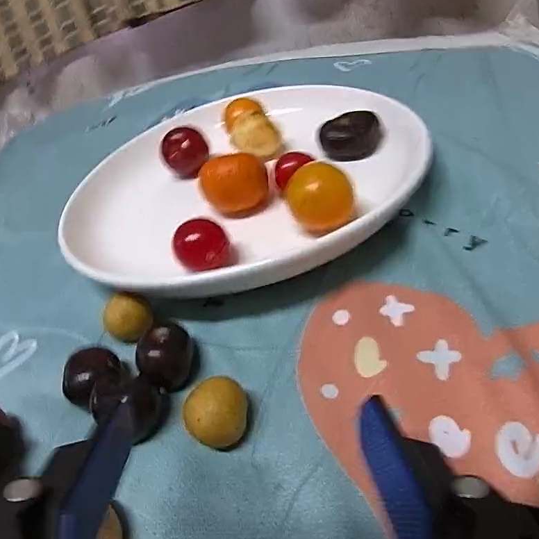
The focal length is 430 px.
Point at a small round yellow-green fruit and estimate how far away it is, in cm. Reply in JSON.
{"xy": [217, 413], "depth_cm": 15.4}
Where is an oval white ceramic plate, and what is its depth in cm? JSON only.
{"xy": [116, 231], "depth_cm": 29.6}
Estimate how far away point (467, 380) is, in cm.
14.9
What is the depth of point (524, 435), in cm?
12.4
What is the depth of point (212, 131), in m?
0.362
